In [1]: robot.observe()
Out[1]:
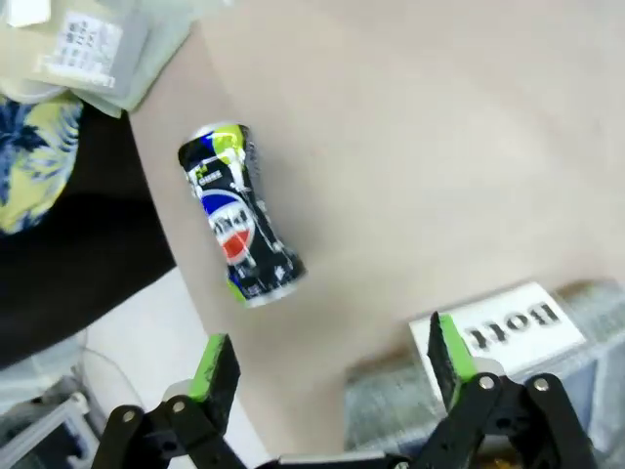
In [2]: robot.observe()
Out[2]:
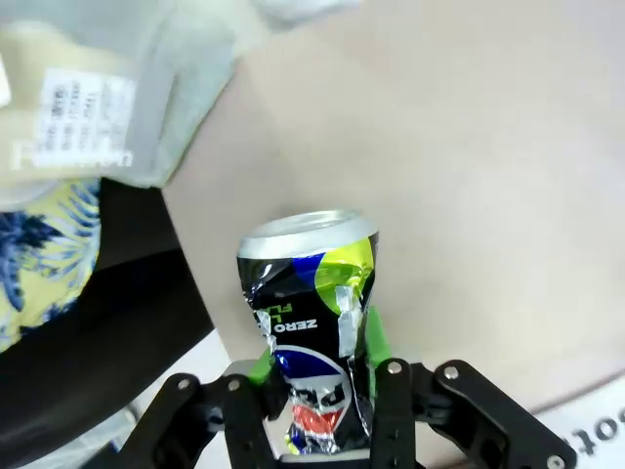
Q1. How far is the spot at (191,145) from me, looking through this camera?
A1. 8.4 in.

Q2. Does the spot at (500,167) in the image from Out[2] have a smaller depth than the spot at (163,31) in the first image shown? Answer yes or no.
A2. Yes.

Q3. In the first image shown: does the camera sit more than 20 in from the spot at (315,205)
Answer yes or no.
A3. No.

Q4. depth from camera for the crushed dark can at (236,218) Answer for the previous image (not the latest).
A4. 8.3 in.

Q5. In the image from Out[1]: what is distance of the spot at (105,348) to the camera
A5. 50.7 in.

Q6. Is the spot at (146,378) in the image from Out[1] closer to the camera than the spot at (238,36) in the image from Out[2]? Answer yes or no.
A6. No.

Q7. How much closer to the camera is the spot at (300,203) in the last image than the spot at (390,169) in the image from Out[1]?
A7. 1.7 in.

